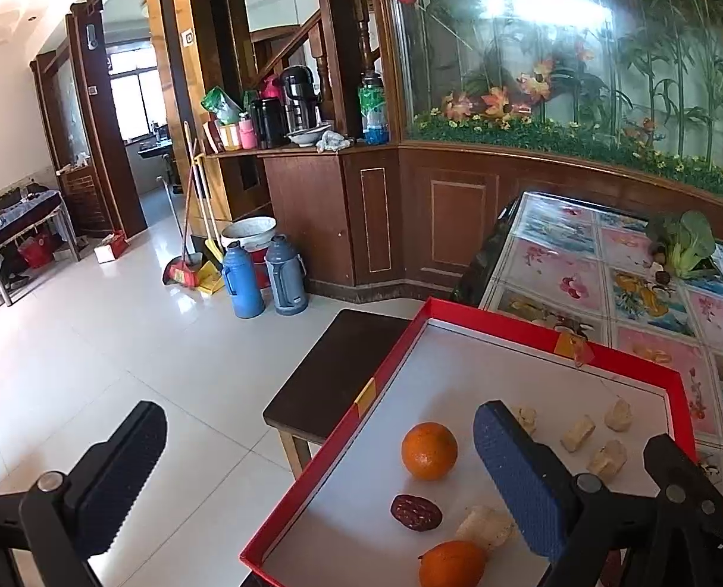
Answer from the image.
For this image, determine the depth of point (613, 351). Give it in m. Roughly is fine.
Point (613, 351) sits about 0.25 metres away.

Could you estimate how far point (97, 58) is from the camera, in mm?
It's about 2032 millimetres away.

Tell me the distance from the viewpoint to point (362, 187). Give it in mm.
I'd say 1414 millimetres.

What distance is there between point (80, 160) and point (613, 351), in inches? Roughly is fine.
I get 160 inches.

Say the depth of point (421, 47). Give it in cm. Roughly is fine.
116 centimetres from the camera.

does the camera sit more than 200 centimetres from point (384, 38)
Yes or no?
no

